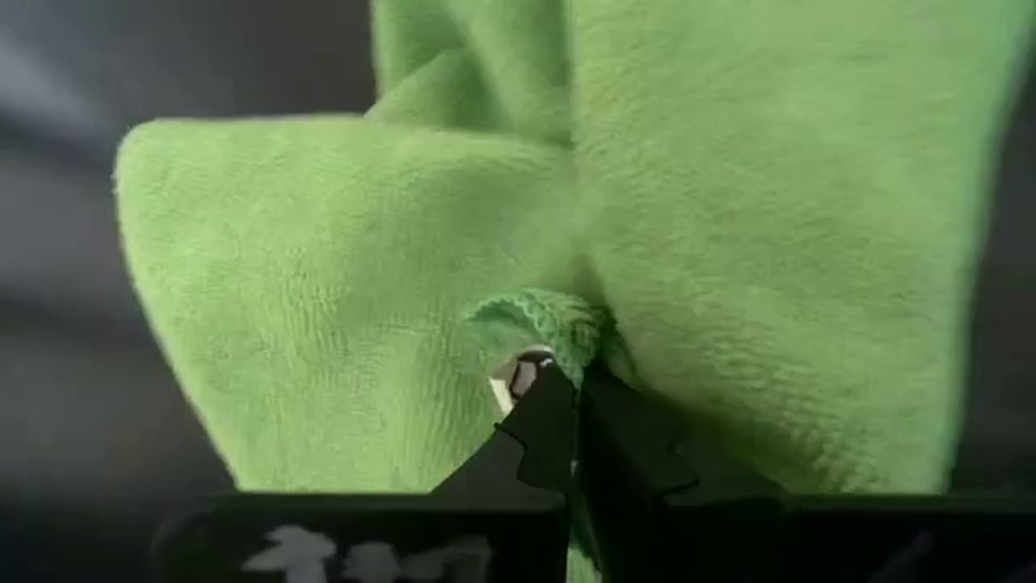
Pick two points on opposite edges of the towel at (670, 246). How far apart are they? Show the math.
Actual span ≈ 19.5 cm
Edge pixels: (125, 246), (976, 246)
Span in the image = 976 - 125 = 851 px
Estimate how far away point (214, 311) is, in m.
0.137
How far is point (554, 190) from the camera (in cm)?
11.2
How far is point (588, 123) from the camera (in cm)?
9.7
